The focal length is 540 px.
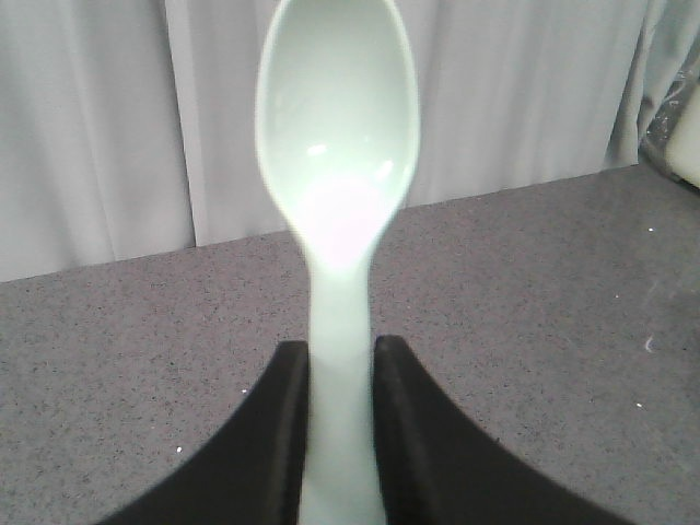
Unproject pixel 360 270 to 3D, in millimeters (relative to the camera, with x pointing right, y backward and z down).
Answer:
(5, -115, 7)

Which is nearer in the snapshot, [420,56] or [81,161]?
[81,161]

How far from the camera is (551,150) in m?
0.907

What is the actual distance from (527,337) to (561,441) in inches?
5.34

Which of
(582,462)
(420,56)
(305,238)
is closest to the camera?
(305,238)

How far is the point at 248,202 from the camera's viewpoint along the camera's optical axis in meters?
0.756

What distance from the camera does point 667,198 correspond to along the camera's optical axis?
895 mm

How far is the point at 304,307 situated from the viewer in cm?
67.3

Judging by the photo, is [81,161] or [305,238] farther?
[81,161]

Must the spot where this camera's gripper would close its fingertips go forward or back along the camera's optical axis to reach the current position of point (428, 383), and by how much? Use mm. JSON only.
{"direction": "back", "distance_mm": 24}

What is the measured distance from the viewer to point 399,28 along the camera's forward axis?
0.447 ft

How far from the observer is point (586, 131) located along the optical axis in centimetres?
89.5

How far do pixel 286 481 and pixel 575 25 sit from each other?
85.8cm

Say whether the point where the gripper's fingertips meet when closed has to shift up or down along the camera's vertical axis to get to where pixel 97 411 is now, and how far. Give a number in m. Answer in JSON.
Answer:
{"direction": "down", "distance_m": 0.144}

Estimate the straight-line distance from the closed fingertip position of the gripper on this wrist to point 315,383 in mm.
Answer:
7

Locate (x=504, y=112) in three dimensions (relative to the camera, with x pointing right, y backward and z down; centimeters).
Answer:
(25.0, -81.6, -19.0)

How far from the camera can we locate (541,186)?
91.4 centimetres

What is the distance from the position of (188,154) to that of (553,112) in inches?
22.38

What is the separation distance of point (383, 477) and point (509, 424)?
500mm

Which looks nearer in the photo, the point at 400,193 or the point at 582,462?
the point at 400,193

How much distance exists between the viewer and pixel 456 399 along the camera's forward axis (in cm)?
57.4

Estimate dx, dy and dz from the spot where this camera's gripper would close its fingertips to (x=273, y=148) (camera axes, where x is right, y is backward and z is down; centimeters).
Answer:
(-1.7, -1.9, -5.3)

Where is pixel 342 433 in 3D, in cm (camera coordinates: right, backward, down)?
(0.1, -10.3, 3.7)

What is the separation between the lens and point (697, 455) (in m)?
0.530

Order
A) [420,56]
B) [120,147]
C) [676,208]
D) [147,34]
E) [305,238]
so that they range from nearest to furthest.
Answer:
[305,238], [147,34], [120,147], [420,56], [676,208]

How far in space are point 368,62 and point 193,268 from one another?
0.613 metres

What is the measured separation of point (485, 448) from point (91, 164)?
0.660 metres
